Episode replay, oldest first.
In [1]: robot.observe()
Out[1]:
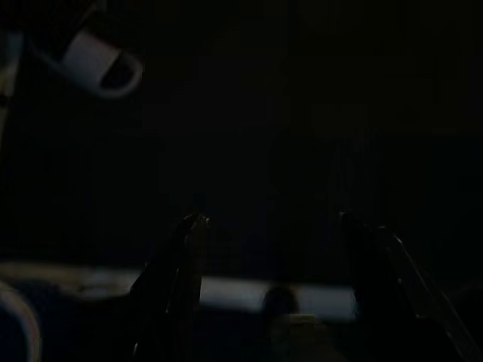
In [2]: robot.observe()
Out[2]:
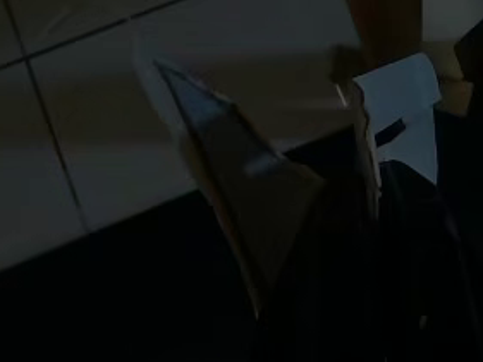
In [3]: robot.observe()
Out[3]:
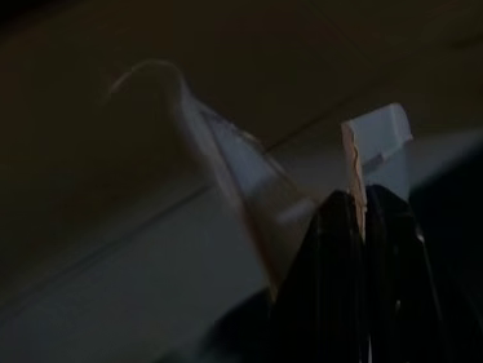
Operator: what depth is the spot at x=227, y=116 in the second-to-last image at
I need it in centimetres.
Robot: 13.8 cm.
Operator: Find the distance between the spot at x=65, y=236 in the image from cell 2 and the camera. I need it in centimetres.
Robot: 72.0 cm.
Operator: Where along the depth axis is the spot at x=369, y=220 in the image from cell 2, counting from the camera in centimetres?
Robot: 9.1 cm.
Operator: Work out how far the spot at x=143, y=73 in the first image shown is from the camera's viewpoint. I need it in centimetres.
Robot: 63.6 cm.
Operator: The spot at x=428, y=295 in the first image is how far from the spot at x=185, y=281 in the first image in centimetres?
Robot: 5.8 cm.
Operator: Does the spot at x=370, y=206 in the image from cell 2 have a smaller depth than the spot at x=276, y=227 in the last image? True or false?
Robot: True.
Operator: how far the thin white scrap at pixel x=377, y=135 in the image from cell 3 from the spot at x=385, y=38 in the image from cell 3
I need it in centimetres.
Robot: 80.3 cm.
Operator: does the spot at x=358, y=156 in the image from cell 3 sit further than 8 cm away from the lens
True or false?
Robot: True.
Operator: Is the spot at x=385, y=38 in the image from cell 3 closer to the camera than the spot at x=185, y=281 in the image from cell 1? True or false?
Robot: False.
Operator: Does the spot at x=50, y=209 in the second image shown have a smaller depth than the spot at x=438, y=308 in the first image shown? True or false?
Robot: False.
